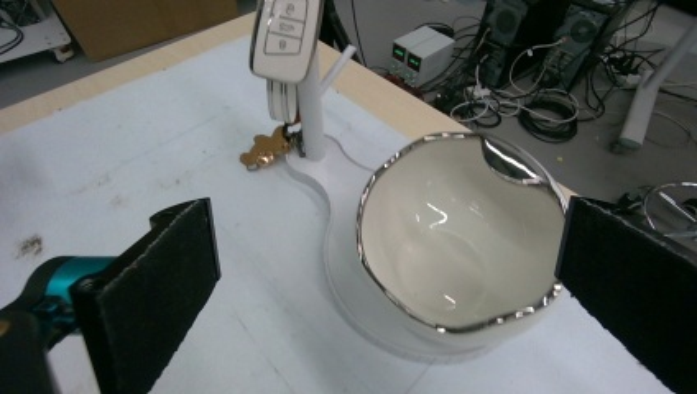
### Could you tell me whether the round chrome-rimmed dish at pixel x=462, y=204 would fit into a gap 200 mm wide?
yes

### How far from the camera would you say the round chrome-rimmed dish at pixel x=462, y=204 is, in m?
0.259

